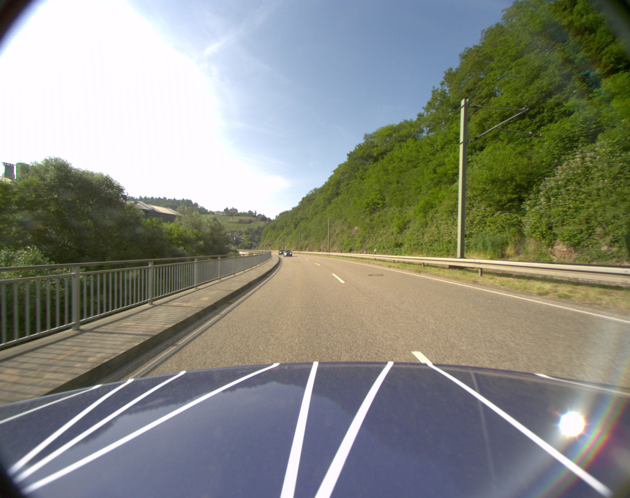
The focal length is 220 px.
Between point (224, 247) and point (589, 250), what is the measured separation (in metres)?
70.5

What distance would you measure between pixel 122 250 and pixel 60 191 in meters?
7.49

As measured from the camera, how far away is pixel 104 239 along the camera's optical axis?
79.2ft

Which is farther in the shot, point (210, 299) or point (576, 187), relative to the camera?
point (576, 187)

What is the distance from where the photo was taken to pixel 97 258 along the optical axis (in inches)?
951

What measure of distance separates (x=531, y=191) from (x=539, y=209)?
1663 millimetres

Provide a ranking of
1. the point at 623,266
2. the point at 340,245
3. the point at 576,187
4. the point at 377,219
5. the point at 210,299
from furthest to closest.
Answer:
the point at 340,245, the point at 377,219, the point at 576,187, the point at 623,266, the point at 210,299

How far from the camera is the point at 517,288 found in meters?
6.54

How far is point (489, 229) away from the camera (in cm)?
1789

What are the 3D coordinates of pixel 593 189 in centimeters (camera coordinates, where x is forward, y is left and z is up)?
(1166, -1459, 325)

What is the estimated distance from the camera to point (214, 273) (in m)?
9.94

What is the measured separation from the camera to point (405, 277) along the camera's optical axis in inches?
436

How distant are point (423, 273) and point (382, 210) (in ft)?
108

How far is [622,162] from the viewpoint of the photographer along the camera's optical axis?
1101cm

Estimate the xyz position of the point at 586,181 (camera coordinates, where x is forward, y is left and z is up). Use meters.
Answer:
(12.41, -15.16, 3.94)

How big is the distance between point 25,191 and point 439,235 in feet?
128

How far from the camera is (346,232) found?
193 ft

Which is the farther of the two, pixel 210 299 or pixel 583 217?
pixel 583 217

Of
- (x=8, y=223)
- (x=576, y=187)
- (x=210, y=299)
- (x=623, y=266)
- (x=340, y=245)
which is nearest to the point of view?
(x=210, y=299)

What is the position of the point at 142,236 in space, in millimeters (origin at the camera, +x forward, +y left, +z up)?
(25369, 19914, 1742)

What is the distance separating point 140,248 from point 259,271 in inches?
748

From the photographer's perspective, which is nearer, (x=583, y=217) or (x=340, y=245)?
(x=583, y=217)

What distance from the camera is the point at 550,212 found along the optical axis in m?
13.4
